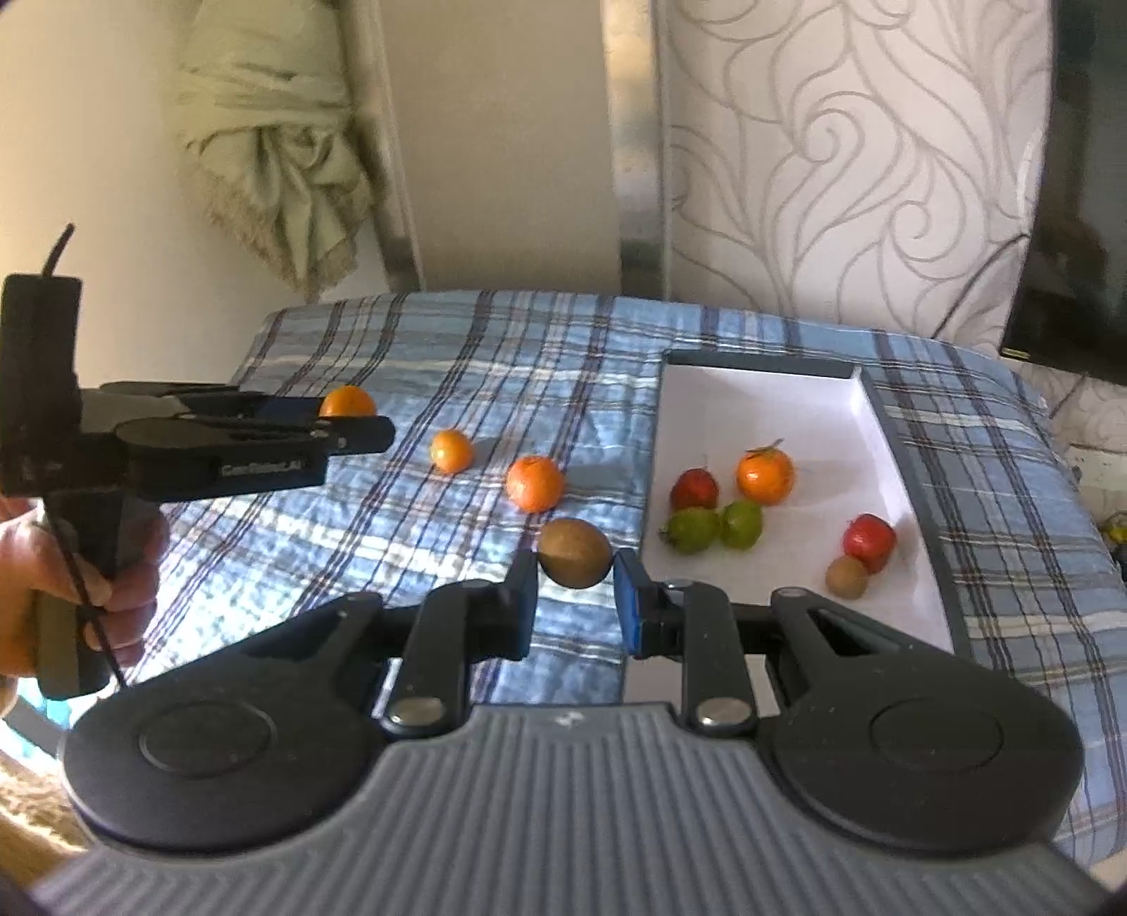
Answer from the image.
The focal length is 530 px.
distance camera to the tray @ (x=722, y=405) (centimeters)	40
the smaller orange fruit @ (x=451, y=449) width (centimeters)	3
the small brown fruit @ (x=573, y=552) distance from lens (centimeters)	14
the smaller orange fruit @ (x=451, y=449) z distance from camera (centimeters)	37
